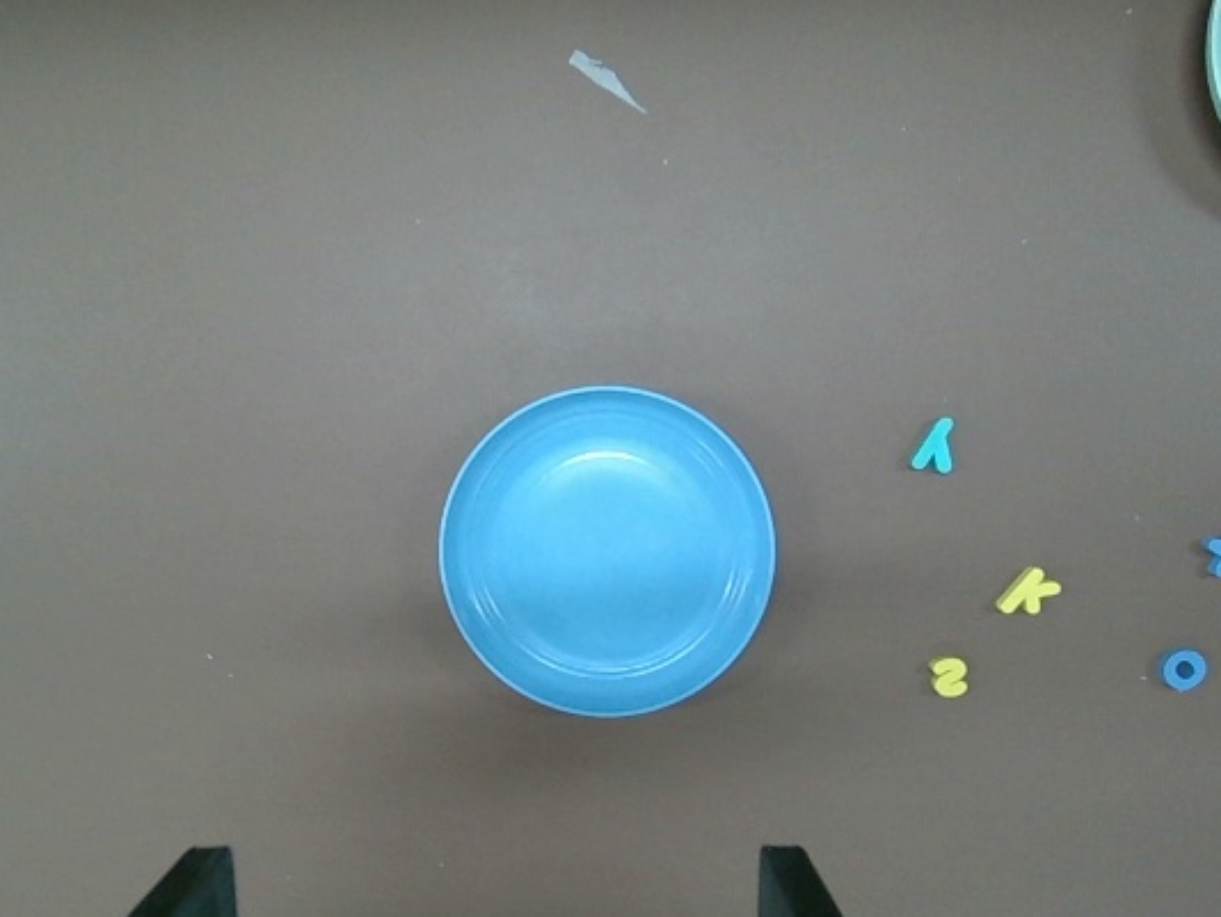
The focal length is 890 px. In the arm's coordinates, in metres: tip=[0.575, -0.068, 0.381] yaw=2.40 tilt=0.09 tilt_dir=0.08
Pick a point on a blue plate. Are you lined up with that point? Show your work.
Blue plate: pixel (607, 522)
Where the gripper would land: (579, 536)
Offset right in the picture ≈ 0.017 m
Offset up in the picture ≈ 0.008 m
Picture right, in the arm's axes = (cos(yaw), sin(yaw)) = (cos(2.40), sin(2.40)) = (-0.737, 0.675)
Picture up, in the arm's axes = (-sin(yaw), cos(yaw)) = (-0.675, -0.737)
Move = offset right × picture right + offset up × picture up = 0.017 × (-0.737, 0.675) + 0.008 × (-0.675, -0.737) = (-0.018, 0.006) m
Goal = tip + move = (0.575, -0.068) + (-0.018, 0.006) = (0.557, -0.062) m
Distance to move = √((-0.018)² + 0.006²) = 0.019 m
Lined up (within 0.02 m)? 0.019 < 0.02, so yes
